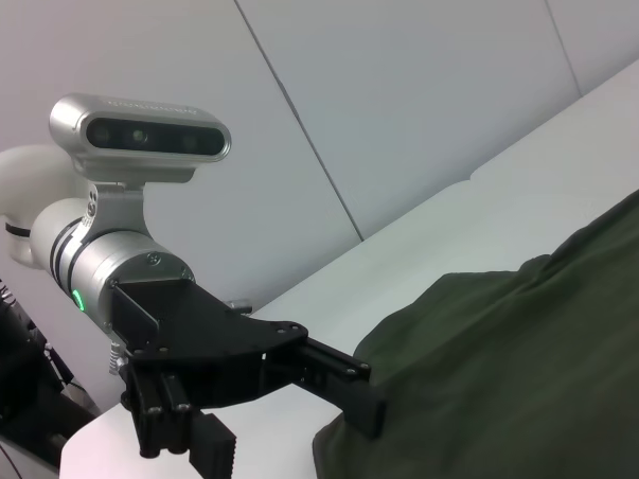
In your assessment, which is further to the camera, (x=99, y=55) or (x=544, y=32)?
(x=544, y=32)

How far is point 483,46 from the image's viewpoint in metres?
0.873

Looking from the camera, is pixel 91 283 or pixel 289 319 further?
pixel 289 319

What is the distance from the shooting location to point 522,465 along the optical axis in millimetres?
374

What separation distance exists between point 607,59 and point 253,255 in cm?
58.8

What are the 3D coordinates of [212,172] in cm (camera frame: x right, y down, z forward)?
(-13.3, -8.4, 80.2)

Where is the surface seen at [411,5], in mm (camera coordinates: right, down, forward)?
(119, -301, 829)

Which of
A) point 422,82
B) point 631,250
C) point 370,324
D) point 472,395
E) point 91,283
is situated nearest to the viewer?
point 91,283

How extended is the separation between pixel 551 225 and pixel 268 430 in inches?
13.15

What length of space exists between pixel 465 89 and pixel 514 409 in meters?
0.566

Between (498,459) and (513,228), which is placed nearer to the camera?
(498,459)

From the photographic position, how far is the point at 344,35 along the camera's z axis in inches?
31.96

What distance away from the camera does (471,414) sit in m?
0.433

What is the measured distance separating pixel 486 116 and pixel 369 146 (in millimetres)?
180

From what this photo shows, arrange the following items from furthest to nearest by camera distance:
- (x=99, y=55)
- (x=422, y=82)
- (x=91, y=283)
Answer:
(x=422, y=82)
(x=99, y=55)
(x=91, y=283)

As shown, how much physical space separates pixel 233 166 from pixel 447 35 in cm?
33.4

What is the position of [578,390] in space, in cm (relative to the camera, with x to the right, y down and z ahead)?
(16.3, 9.5, 40.5)

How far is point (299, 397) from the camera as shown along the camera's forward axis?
0.588 metres

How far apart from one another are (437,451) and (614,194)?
340 millimetres

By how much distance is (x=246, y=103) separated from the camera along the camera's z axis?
794mm

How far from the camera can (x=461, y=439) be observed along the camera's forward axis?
16.52 inches

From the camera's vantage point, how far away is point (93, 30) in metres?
0.724

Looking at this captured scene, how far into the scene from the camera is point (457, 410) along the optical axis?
444mm
